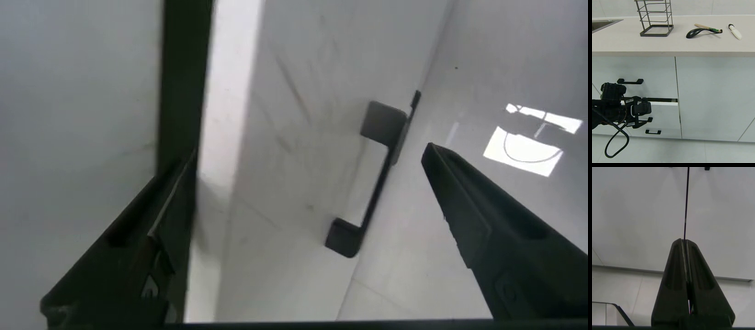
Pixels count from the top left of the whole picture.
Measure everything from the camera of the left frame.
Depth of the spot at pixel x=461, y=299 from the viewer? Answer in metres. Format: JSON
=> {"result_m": 0.495}
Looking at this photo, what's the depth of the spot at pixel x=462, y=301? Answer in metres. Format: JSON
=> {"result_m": 0.494}
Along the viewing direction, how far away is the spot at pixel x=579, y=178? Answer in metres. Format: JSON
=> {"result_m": 0.388}
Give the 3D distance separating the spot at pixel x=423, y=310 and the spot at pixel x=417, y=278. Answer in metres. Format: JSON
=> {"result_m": 0.060}
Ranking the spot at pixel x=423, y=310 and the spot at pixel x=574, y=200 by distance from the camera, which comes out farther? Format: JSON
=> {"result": "spot at pixel x=423, y=310"}
